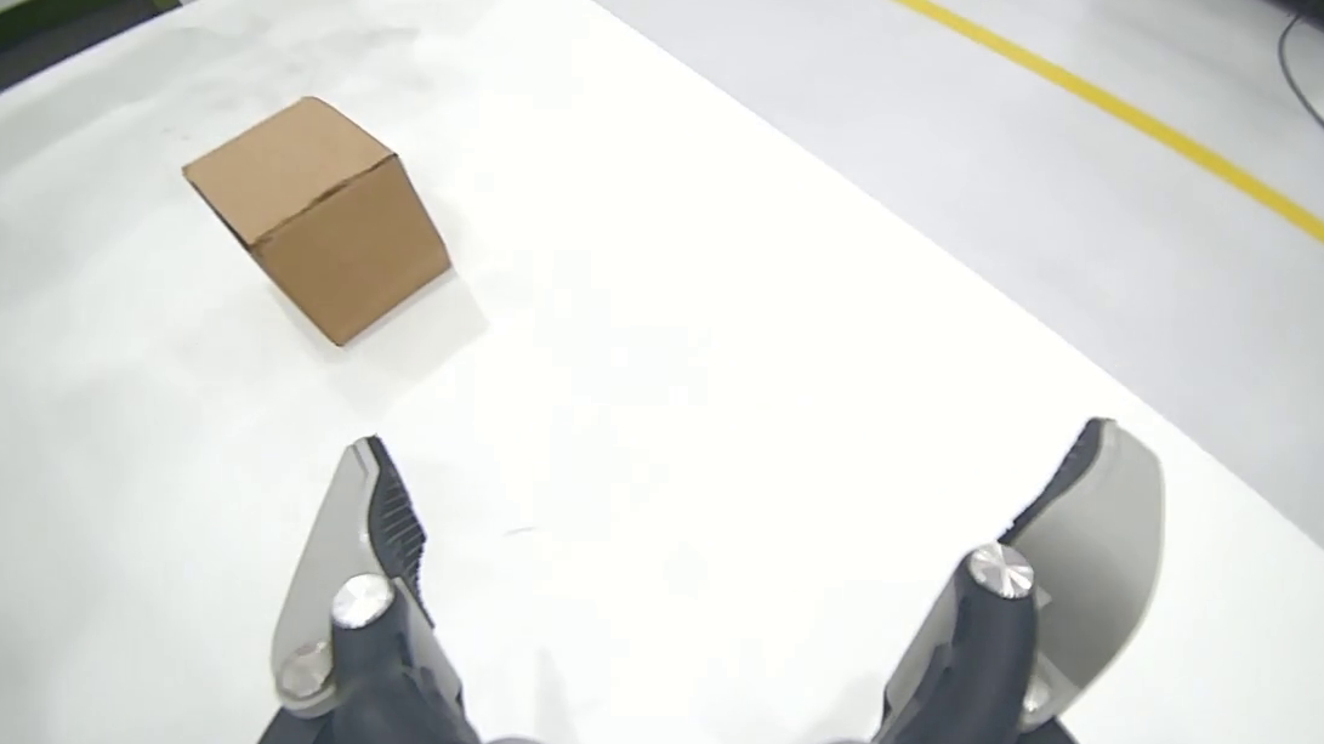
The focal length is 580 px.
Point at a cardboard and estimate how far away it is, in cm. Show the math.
Location: (314, 196)
Edge pixels: (260, 264), (394, 153)
Span in pixels = sqrt((394 - 260)^2 + (264 - 153)^2) = 174 px
Real span ≈ 8.2 cm
Depth = focal length * real span / span in pixels = 580 * 8.2 / 174 = 27.3 cm
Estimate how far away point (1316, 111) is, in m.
1.60
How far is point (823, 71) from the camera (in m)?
1.51
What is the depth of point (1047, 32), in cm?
166.4
